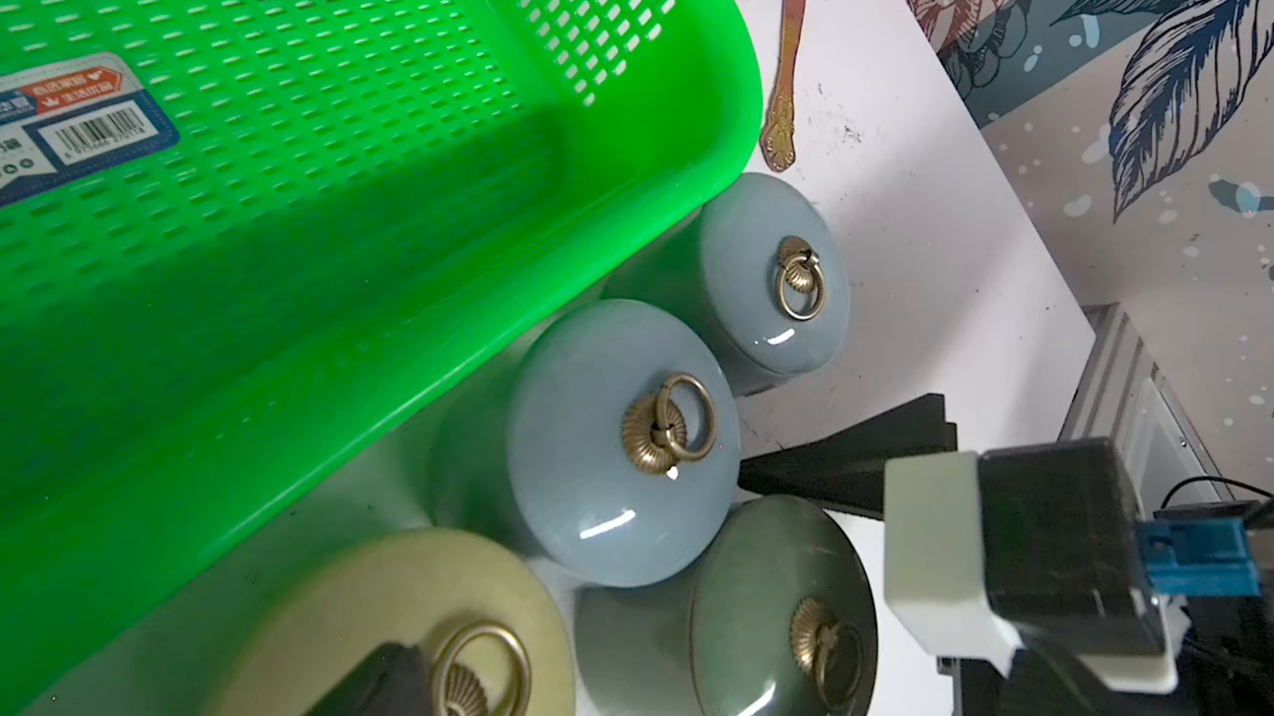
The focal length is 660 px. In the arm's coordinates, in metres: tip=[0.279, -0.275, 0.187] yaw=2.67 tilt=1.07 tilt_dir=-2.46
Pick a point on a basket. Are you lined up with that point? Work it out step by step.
Basket: at (85, 371)
Where the gripper would land if it went straight down: (515, 658)
Gap right in the picture ≈ -0.104 m
Gap up in the picture ≈ 0.069 m
Picture right, in the arm's axes = (cos(yaw), sin(yaw)) = (cos(2.67), sin(2.67)) = (-0.891, 0.454)
Picture up, in the arm's axes = (-sin(yaw), cos(yaw)) = (-0.454, -0.891)
Move = gap right × picture right + gap up × picture up = -0.104 × (-0.891, 0.454) + 0.069 × (-0.454, -0.891) = (0.061, -0.109) m
Target = tip + move = (0.279, -0.275) + (0.061, -0.109) = (0.340, -0.384) m
Length of the move = √(0.061² + (-0.109)²) = 0.125 m
Lined up (within 0.02 m)? 0.125 ≥ 0.02, so no
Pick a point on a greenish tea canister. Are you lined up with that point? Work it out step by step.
Greenish tea canister: at (728, 659)
Where the gripper would land if it went straight down: (515, 658)
Gap right in the picture ≈ 0.068 m
Gap up in the picture ≈ -0.001 m
Picture right, in the arm's axes = (cos(yaw), sin(yaw)) = (cos(2.67), sin(2.67)) = (-0.891, 0.454)
Picture up, in the arm's axes = (-sin(yaw), cos(yaw)) = (-0.454, -0.891)
Move = gap right × picture right + gap up × picture up = 0.068 × (-0.891, 0.454) + (-0.001) × (-0.454, -0.891) = (-0.060, 0.032) m
Target = tip + move = (0.279, -0.275) + (-0.060, 0.032) = (0.219, -0.243) m
Length of the move = √((-0.060)² + 0.032²) = 0.068 m
Lined up (within 0.02 m)? 0.068 ≥ 0.02, so no
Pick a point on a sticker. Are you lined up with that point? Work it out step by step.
Sticker: at (19, 134)
Where the gripper would land if it went straight down: (515, 658)
Gap right in the picture ≈ -0.139 m
Gap up in the picture ≈ 0.132 m
Picture right, in the arm's axes = (cos(yaw), sin(yaw)) = (cos(2.67), sin(2.67)) = (-0.891, 0.454)
Picture up, in the arm's axes = (-sin(yaw), cos(yaw)) = (-0.454, -0.891)
Move = gap right × picture right + gap up × picture up = -0.139 × (-0.891, 0.454) + 0.132 × (-0.454, -0.891) = (0.064, -0.181) m
Target = tip + move = (0.279, -0.275) + (0.064, -0.181) = (0.343, -0.456) m
Length of the move = √(0.064² + (-0.181)²) = 0.192 m
Lined up (within 0.02 m)? 0.192 ≥ 0.02, so no
